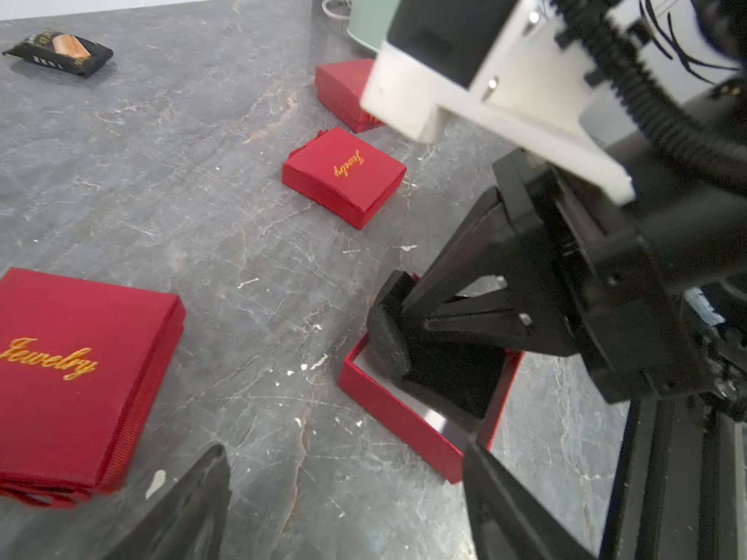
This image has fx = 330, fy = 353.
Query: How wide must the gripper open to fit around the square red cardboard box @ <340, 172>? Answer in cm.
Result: Looks like 9.0 centimetres.
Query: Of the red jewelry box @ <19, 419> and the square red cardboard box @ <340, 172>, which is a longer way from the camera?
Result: The square red cardboard box is further.
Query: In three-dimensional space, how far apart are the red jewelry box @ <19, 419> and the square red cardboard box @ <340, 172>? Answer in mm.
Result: roughly 246 millimetres
